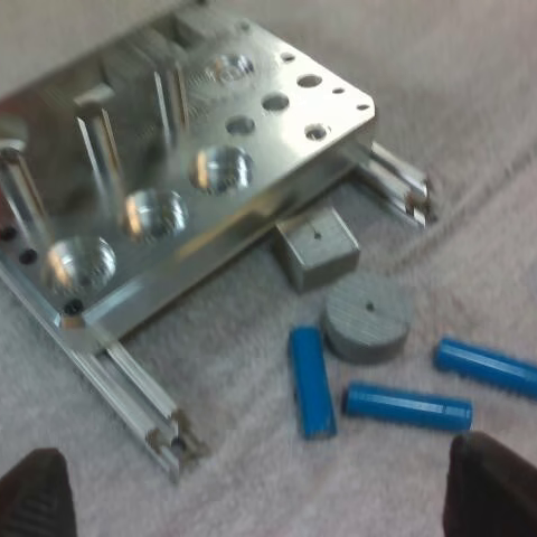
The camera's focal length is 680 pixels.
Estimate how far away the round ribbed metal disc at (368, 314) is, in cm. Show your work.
Real size ≈ 5.0 cm
Opposite edges: (361, 362), (374, 274)
Size in the image = sqrt((374 - 361)^2 + (362 - 274)^2) = 89 px
Depth = focal length * real size / size in the image = 680 * 5.0 / 89 = 38.2 cm
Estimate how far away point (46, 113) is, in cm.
42.7
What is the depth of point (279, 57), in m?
0.45
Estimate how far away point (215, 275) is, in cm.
41.7
